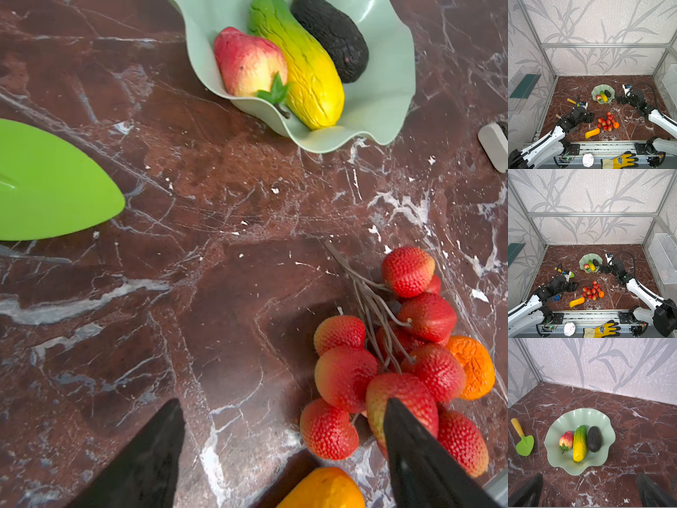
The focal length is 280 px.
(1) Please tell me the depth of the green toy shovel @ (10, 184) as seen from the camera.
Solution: 192 mm
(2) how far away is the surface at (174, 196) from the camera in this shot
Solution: 223 mm
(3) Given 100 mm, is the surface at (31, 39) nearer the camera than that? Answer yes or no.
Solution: no
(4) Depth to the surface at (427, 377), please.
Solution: 180 mm
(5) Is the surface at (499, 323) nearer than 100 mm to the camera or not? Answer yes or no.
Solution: no
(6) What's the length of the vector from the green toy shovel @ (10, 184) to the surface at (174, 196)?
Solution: 95 mm
